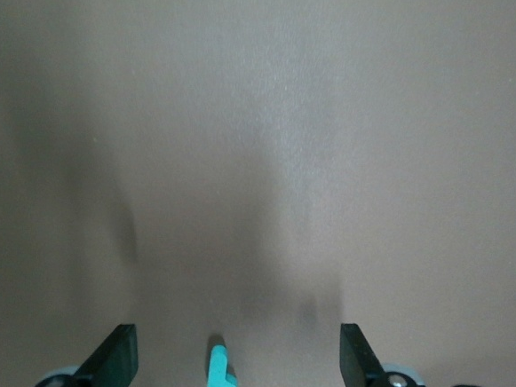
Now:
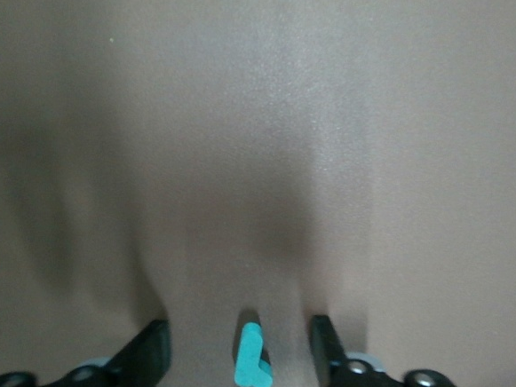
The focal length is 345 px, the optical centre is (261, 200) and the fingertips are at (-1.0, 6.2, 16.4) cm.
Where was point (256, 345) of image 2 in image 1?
[222, 363]
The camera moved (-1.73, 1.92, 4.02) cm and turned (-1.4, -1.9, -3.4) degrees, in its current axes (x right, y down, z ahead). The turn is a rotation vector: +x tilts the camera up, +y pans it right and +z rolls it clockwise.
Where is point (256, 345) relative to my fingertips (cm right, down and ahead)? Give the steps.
Same point in image 1: (222, 363)
Lens distortion: small
Corrected for the turn = (222, 363) rotated by (1.4, 1.9, 3.4) degrees = (225, 350)
Disparity in x = 225 - 256 = -31 px
Pixels from centre = 225 - 261 = -36 px
Depth = (focal length · move right - pixels from centre · move ahead) / disparity = (345 · (-1.73) - (-36) · 4.02) / (-31) = (-596.85 - (-144.72)) / (-31) = -452.13 / (-31) = 14.6 cm
Right of the camera = (x - centre x) · depth / focal length = (256 - 261) · 14.6 / 345 = -0.2 cm
Down from the camera = (y - centre y) · depth / focal length = (345 - 200) · 14.6 / 345 = 6.1 cm
Offset = (right, down, depth) - fingertips = (-0.2, 6.1, 14.6) - (-1.0, 6.2, 16.4) = (0.8, -0.1, -1.8) cm
If I closed now, would that point be between the fingertips? yes
